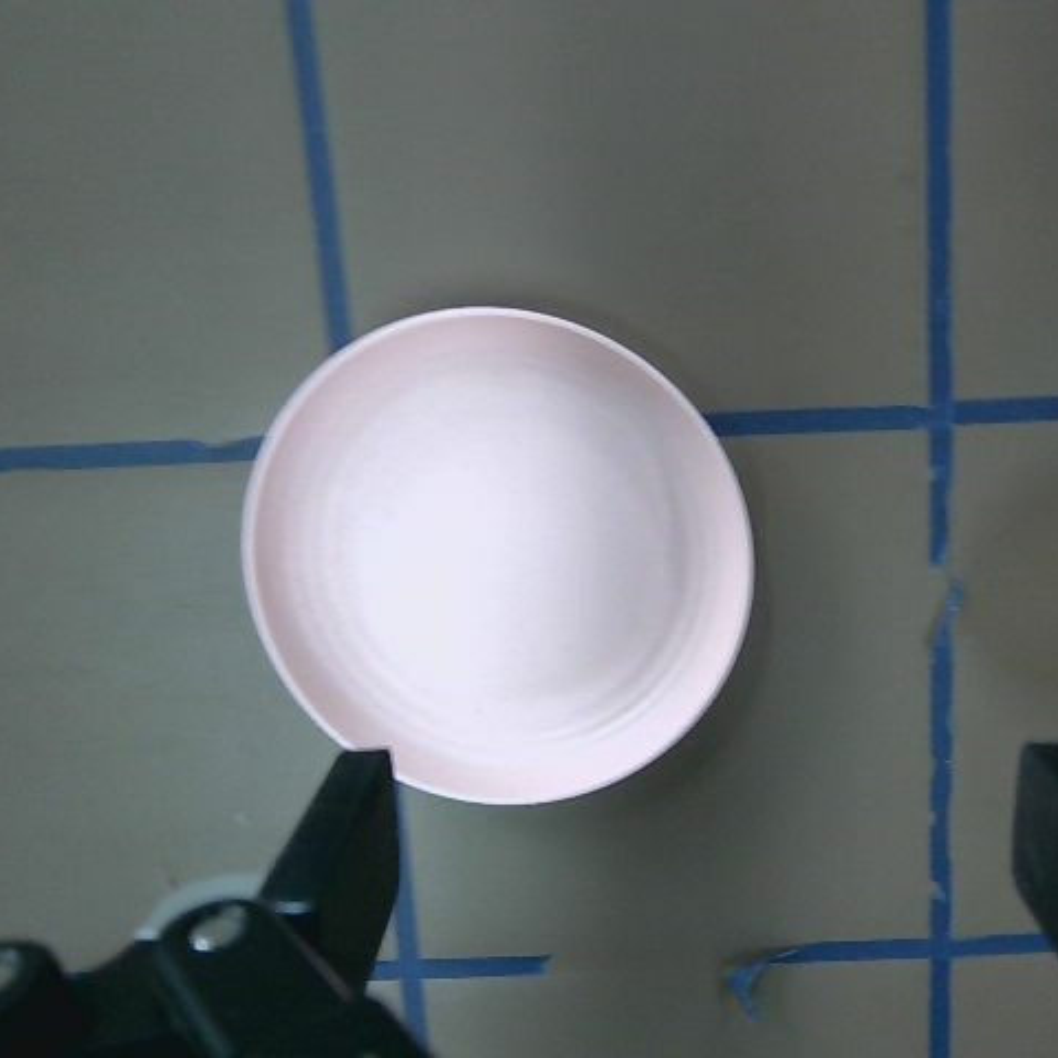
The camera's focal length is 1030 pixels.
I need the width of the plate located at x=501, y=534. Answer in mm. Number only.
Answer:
198
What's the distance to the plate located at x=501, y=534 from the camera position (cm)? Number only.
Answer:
42.1
